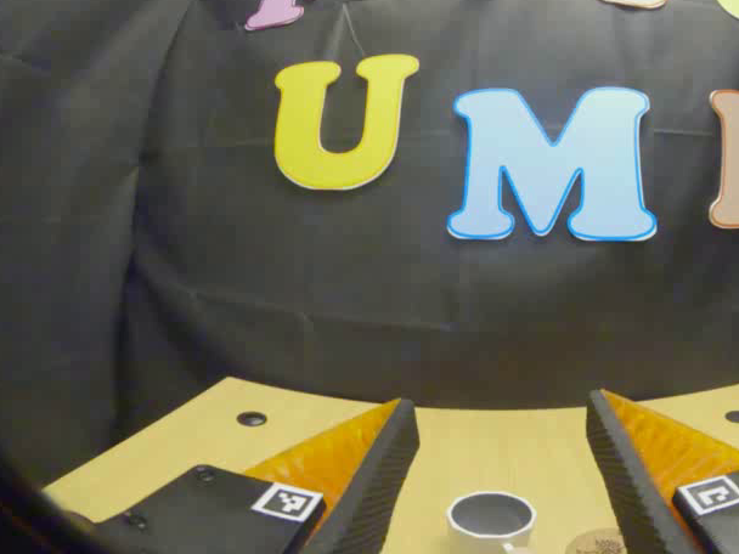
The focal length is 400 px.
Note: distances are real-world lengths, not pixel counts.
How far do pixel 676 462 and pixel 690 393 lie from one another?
794mm

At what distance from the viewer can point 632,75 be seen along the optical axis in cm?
50.5

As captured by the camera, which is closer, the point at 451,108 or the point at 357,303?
the point at 451,108

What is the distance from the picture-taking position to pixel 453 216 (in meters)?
0.65

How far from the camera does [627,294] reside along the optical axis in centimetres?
58.4

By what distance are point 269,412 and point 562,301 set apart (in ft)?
1.98

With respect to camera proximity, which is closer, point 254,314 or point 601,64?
point 601,64

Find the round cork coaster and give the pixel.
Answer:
(599, 552)

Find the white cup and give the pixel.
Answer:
(491, 530)

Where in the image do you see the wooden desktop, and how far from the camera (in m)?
(473, 439), 0.618 m

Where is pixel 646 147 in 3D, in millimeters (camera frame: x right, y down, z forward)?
(485, -262, 530)

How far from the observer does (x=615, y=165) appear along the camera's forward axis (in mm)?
551

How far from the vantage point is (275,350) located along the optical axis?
0.81 metres

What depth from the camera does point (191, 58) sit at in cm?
81.5

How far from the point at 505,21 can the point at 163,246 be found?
3.123 ft

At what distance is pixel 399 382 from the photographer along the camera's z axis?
0.73 meters

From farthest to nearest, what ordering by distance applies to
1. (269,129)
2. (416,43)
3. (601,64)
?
(269,129), (416,43), (601,64)

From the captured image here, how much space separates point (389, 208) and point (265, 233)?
26.9 centimetres

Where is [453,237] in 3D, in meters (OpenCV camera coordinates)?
(0.147, -0.078, 0.664)

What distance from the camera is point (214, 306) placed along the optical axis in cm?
84.4
